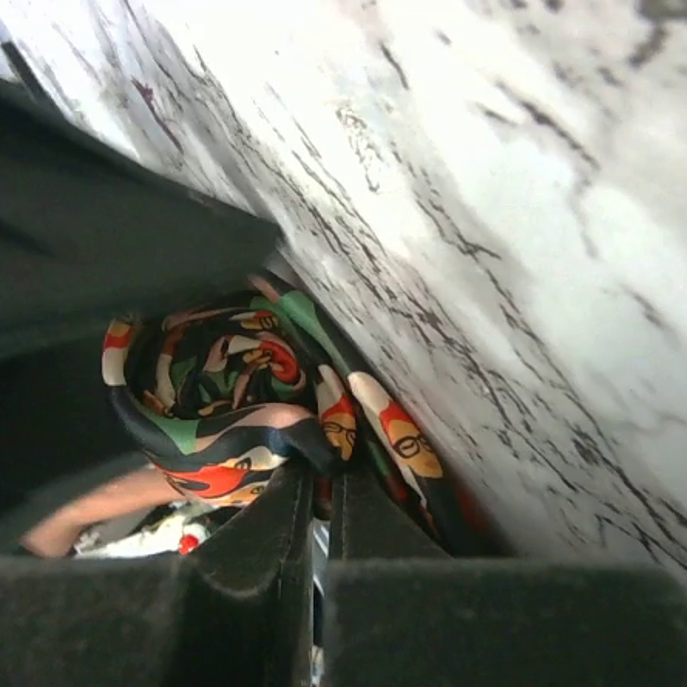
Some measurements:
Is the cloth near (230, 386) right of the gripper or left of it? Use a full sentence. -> Compared with the jaws, the cloth near (230, 386) is off to the left.
